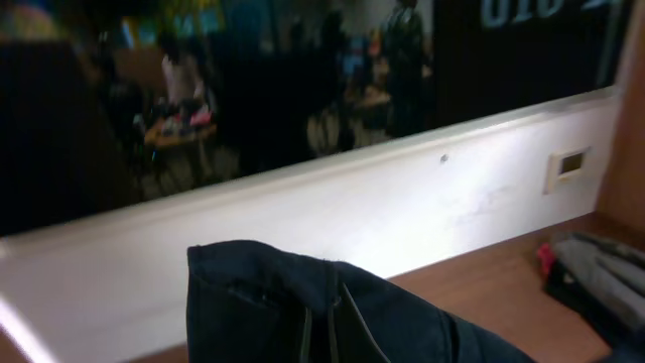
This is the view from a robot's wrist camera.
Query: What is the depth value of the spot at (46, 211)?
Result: About 65.6 centimetres
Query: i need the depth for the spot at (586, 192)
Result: About 101.7 centimetres
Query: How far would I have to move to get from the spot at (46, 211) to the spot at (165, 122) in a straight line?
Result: About 30.5 centimetres
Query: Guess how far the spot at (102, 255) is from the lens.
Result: About 68.7 centimetres
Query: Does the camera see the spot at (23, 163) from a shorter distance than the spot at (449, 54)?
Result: Yes
